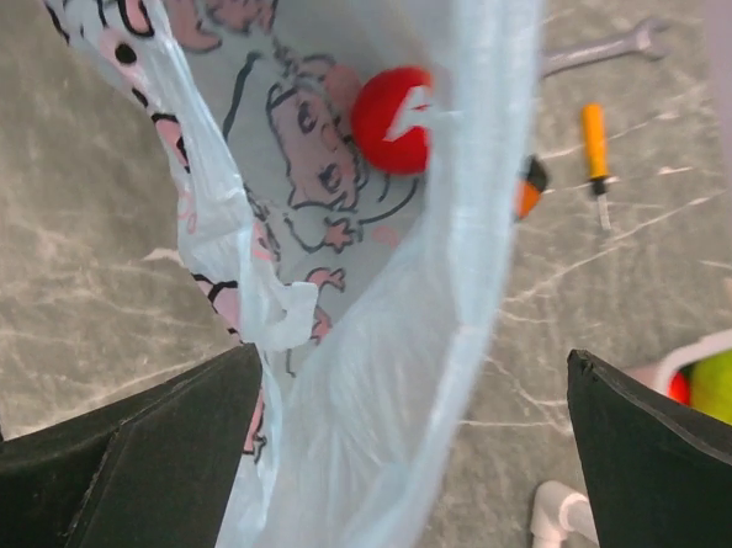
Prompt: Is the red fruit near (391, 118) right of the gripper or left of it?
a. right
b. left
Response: b. left

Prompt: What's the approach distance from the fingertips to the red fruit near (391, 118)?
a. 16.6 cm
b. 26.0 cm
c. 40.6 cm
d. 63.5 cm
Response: b. 26.0 cm

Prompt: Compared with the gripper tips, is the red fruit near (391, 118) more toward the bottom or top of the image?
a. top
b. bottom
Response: a. top

